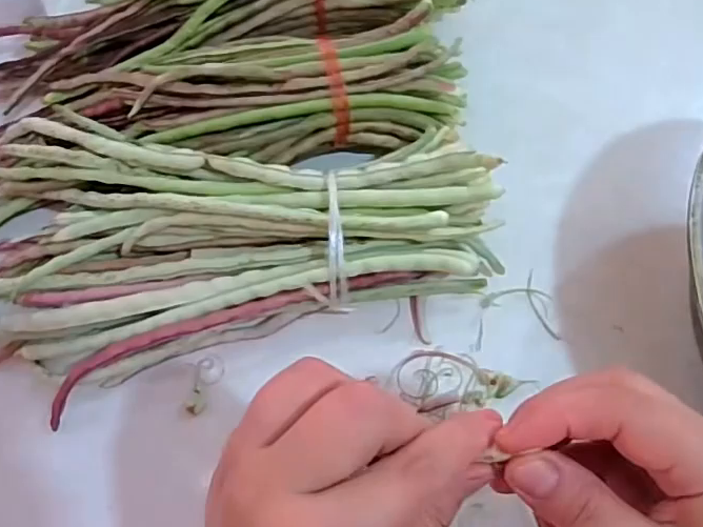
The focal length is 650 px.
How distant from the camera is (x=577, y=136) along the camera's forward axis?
0.418 meters

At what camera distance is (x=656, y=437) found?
18.6 centimetres

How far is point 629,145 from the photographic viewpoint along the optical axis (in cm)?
41.8

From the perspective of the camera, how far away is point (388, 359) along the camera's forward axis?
1.172 ft

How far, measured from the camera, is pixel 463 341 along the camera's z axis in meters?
0.362

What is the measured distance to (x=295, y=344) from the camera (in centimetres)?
36.2

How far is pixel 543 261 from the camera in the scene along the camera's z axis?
38.1 centimetres
